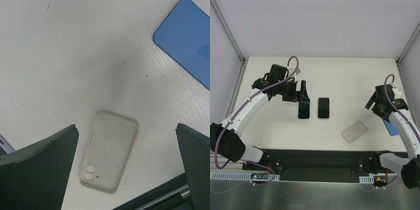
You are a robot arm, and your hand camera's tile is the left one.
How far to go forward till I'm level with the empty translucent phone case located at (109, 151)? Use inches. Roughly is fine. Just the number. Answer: 2
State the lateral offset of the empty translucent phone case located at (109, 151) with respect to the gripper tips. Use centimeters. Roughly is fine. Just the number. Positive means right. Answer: -3
